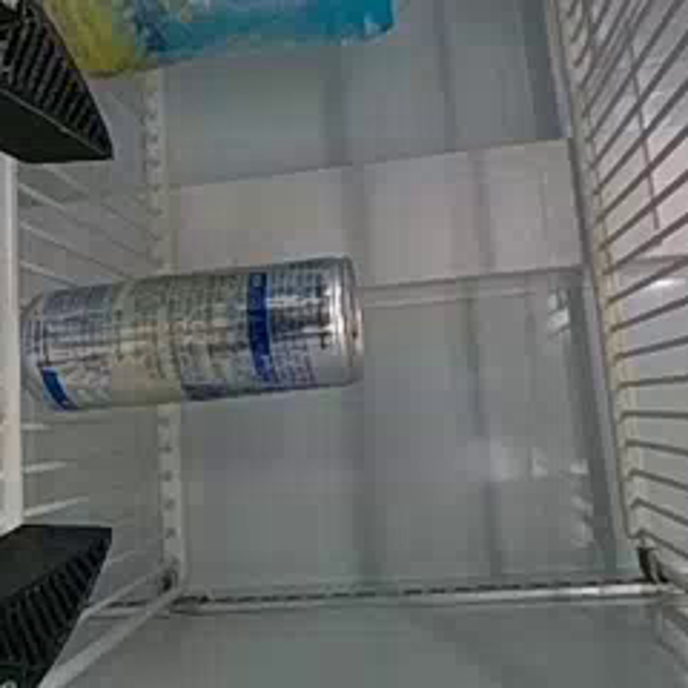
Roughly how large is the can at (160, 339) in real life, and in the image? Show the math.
Physical span ≈ 13.1 cm
Opposite edges: (24, 354), (358, 319)
Apparent span = √((358 − 24)² + (354 − 319)²) = 336 px
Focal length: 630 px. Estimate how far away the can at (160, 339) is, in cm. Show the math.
Depth = focal length × physical span ÷ apparent span = 630 × 13.1 ÷ 336 = 24.6 cm
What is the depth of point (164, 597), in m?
0.362
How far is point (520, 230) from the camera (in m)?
0.393
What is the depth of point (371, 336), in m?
0.407
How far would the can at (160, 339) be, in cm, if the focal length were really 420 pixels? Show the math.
Depth = focal length × physical span ÷ apparent span = 420 × 13.1 ÷ 336 = 16.4 cm
